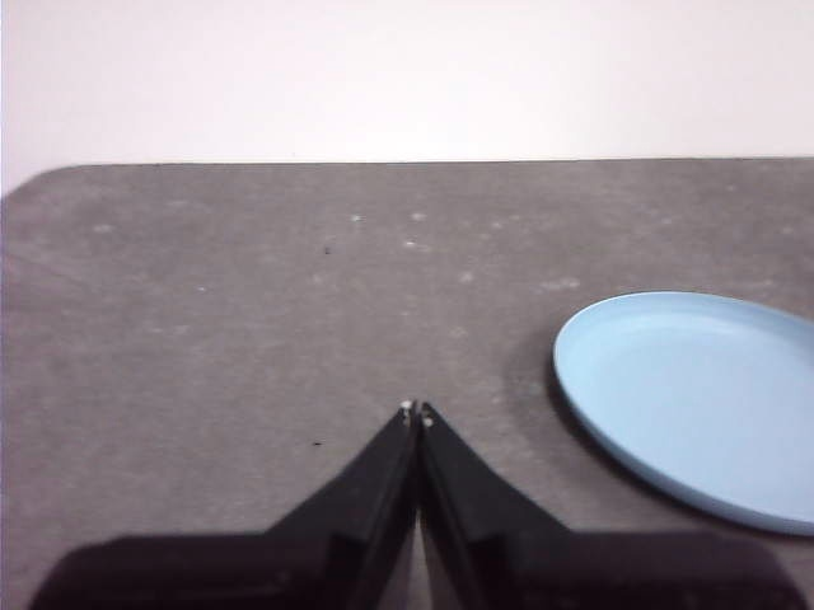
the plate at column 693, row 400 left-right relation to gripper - Right
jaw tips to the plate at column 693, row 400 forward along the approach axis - 19 cm
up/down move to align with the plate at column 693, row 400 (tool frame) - 10 cm down
